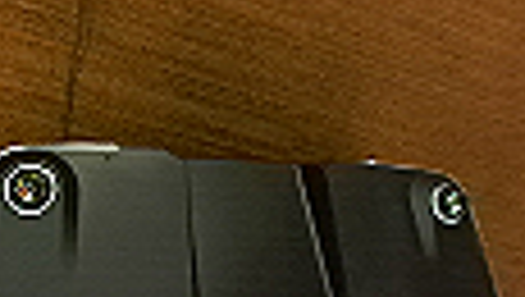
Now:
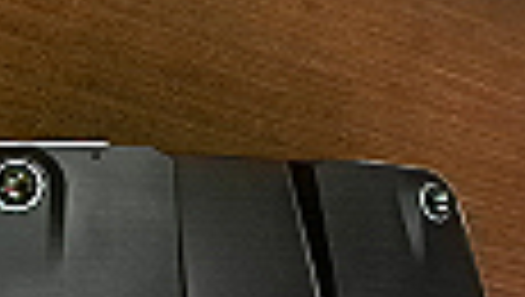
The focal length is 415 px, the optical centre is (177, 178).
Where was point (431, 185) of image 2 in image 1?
[443, 187]
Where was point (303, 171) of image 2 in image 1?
[312, 171]
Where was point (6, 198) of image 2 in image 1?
[20, 203]
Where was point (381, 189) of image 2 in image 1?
[392, 192]
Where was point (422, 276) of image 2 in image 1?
[434, 279]
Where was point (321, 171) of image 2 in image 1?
[331, 172]
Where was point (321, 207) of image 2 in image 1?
[333, 210]
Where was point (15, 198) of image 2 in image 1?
[29, 203]
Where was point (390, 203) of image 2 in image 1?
[402, 205]
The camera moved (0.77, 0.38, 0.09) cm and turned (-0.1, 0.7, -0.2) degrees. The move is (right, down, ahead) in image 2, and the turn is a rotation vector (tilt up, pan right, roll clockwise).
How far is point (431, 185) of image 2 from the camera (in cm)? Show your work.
Match in image 1: (443, 187)
Lens distortion: small
Without the rotation = (443, 187) rotated by (0.1, -0.7, 0.2) degrees = (436, 187)
Disparity in x = 436 - 431 = 5 px, too small to triangulate
Depth by eye: about 57.1 cm
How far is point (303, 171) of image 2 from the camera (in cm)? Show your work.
Match in image 1: (312, 171)
Lens distortion: small
Without the rotation = (312, 171) rotated by (0.1, -0.7, 0.2) degrees = (306, 171)
Disparity in x = 306 - 303 = 3 px, too small to triangulate
Depth by eye: about 56.0 cm
